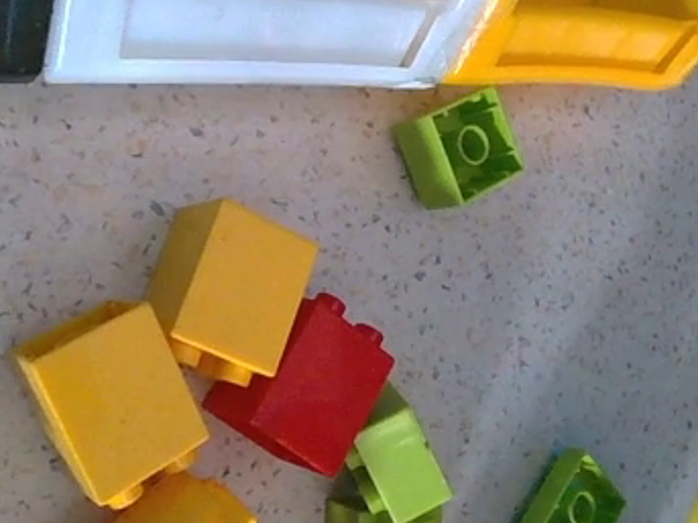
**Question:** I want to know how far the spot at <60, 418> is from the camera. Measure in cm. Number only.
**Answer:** 17.7

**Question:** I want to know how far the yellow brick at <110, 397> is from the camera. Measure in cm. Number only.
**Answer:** 18.4

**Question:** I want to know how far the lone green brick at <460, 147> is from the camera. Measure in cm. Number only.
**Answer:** 26.2

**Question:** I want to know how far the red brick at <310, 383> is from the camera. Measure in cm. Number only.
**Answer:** 21.5

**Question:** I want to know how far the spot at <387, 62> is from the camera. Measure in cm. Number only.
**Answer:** 23.1

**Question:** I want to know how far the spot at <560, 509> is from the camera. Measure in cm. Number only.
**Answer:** 29.6

